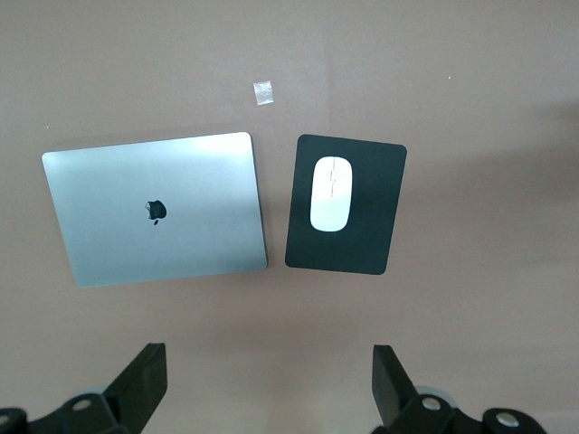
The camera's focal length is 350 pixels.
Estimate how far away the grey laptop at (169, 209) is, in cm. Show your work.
Actual span ≈ 30.1 cm
Endpoints: (59, 221), (257, 200)
Span in the image = √((257 − 59)² + (221 − 200)²) = 199 px
Depth = focal length × actual span / span in the image = 350 × 30.1 / 199 = 52.9 cm
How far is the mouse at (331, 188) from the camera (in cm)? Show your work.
Actual span ≈ 11.5 cm
Endpoints: (329, 231), (333, 157)
Span in the image = √((333 − 329)² + (231 − 157)²) = 74 px
Depth = focal length × actual span / span in the image = 350 × 11.5 / 74 = 54.4 cm
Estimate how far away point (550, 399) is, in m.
0.632
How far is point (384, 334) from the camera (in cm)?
59.3
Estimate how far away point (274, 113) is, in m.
0.503
